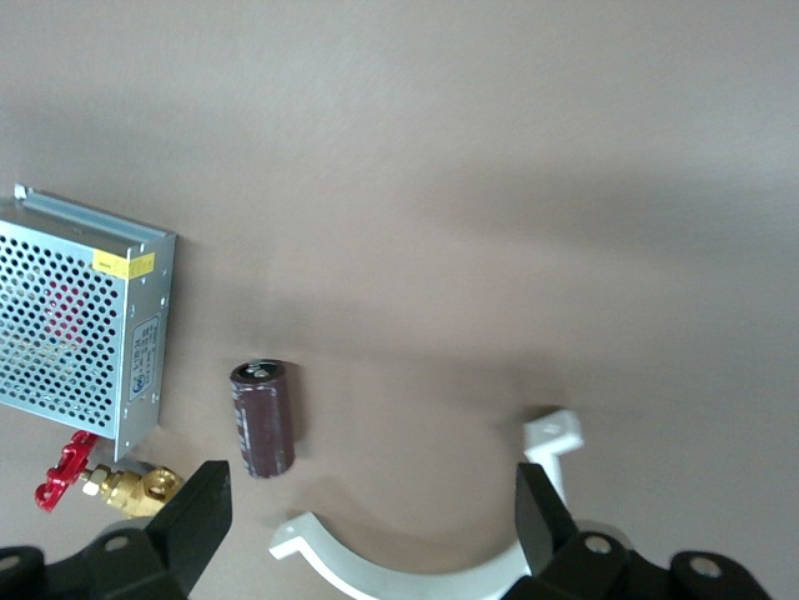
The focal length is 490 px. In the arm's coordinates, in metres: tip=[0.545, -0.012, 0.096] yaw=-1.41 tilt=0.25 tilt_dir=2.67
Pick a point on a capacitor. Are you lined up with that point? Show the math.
Capacitor: at (264, 419)
Going straight down, the gripper lands at: (413, 363)
Error right in the picture ≈ -0.079 m
Error up in the picture ≈ -0.027 m
Picture right, in the arm's axes = (cos(yaw), sin(yaw)) = (cos(-1.41), sin(-1.41)) = (0.160, -0.987)
Picture up, in the arm's axes = (-sin(yaw), cos(yaw)) = (0.987, 0.160)
Move = error right · picture right + error up · picture up = -0.079 · (0.160, -0.987) + (-0.027) · (0.987, 0.160) = (-0.039, 0.074) m
New position = tip + move = (0.545, -0.012) + (-0.039, 0.074) = (0.506, 0.062) m
Length of the move = √((-0.039)² + 0.074²) = 0.084 m
Lined up (within 0.02 m)? 0.084 ≥ 0.02, so no
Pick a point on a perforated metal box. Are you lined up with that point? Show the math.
Perforated metal box: at (74, 325)
Going straight down, the gripper lands at: (413, 363)
Error right in the picture ≈ -0.171 m
Error up in the picture ≈ 0.029 m
Picture right, in the arm's axes = (cos(yaw), sin(yaw)) = (cos(-1.41), sin(-1.41)) = (0.160, -0.987)
Picture up, in the arm's axes = (-sin(yaw), cos(yaw)) = (0.987, 0.160)
Move = error right · picture right + error up · picture up = -0.171 · (0.160, -0.987) + 0.029 · (0.987, 0.160) = (0.001, 0.173) m
New position = tip + move = (0.545, -0.012) + (0.001, 0.173) = (0.546, 0.161) m
Length of the move = √(0.001² + 0.173²) = 0.173 m
Lined up (within 0.02 m)? 0.173 ≥ 0.02, so no
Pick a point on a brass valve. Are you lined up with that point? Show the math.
Brass valve: at (112, 481)
Going straight down, the gripper lands at: (413, 363)
Error right in the picture ≈ -0.187 m
Error up in the picture ≈ -0.081 m
Picture right, in the arm's axes = (cos(yaw), sin(yaw)) = (cos(-1.41), sin(-1.41)) = (0.160, -0.987)
Picture up, in the arm's axes = (-sin(yaw), cos(yaw)) = (0.987, 0.160)
Move = error right · picture right + error up · picture up = -0.187 · (0.160, -0.987) + (-0.081) · (0.987, 0.160) = (-0.110, 0.172) m
New position = tip + move = (0.545, -0.012) + (-0.110, 0.172) = (0.435, 0.160) m
Length of the move = √((-0.110)² + 0.172²) = 0.204 m
Lined up (within 0.02 m)? 0.204 ≥ 0.02, so no
